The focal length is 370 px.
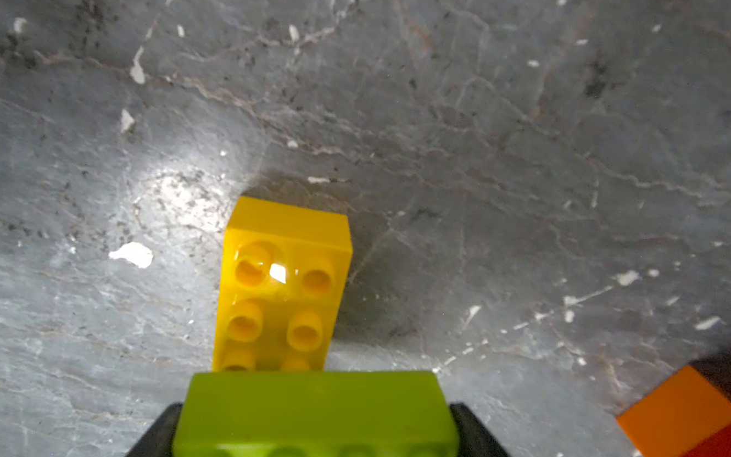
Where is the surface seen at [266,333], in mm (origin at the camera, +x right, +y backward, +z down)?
(-28, -101, 27)

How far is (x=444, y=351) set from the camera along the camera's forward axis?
0.444 feet

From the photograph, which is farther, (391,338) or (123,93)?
(391,338)

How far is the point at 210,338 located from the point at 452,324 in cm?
8.2

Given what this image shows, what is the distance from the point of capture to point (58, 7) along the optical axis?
0.077 meters

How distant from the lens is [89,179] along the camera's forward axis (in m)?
0.095

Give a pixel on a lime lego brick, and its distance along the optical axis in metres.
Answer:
[314, 450], 0.087 metres

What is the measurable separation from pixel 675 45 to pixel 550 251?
0.057 m

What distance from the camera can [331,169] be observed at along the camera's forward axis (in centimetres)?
10.2

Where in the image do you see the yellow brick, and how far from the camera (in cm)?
(287, 292), 9.7 cm

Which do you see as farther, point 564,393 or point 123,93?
point 564,393

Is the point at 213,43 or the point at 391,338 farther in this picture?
the point at 391,338

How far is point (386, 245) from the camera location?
0.114 metres

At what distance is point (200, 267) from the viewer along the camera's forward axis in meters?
0.111

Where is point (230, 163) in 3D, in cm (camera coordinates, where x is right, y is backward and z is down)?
(-3.8, -9.8, -1.7)

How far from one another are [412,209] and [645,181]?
66 millimetres

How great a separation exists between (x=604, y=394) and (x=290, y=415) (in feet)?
0.408

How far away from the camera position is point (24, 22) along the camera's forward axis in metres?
0.077

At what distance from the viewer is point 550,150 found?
107mm
